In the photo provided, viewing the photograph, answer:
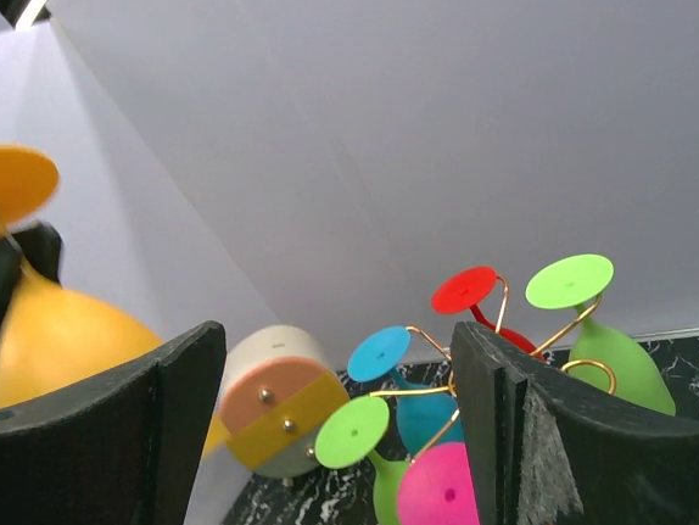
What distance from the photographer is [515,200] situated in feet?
2.492

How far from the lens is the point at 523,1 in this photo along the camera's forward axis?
1.992 ft

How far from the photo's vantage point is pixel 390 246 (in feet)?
3.035

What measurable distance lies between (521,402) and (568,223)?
2.388ft

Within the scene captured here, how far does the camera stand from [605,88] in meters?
0.617

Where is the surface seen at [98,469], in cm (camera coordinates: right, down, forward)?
(-3.9, 3.2, 7.4)

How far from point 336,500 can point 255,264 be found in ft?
1.791

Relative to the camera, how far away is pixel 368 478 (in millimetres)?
823

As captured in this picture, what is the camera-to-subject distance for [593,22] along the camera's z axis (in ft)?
1.917

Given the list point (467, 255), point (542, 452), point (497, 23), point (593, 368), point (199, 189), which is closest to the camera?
point (542, 452)

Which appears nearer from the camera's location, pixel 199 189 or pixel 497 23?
pixel 497 23

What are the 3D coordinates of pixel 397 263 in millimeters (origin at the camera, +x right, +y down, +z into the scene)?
(95, 3, 941)

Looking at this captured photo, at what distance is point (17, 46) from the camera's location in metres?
0.883

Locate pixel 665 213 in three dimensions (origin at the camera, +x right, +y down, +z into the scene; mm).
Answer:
(450, -70, 665)

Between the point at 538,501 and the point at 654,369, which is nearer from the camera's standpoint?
the point at 538,501

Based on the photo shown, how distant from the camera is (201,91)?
2.976 ft

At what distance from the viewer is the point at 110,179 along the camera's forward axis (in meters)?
0.957

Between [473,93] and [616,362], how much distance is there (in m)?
0.446

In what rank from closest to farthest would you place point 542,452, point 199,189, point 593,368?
point 542,452
point 593,368
point 199,189

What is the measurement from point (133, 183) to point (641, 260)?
0.944m

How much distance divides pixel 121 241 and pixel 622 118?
88.4 cm

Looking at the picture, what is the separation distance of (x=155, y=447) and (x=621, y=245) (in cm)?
77.5

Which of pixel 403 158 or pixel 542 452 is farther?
pixel 403 158
